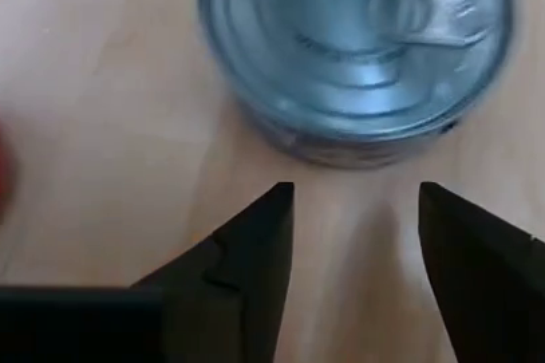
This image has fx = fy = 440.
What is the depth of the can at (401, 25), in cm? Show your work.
True span ≈ 8.0 cm
Edge pixels: (202, 25), (512, 25)
Span in the image = 512 - 202 = 310 px
Depth = focal length · true span / span in the image = 440 · 8.0 / 310 = 11.4 cm
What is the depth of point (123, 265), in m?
0.121
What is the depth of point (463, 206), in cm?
8.9
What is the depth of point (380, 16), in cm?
11.2
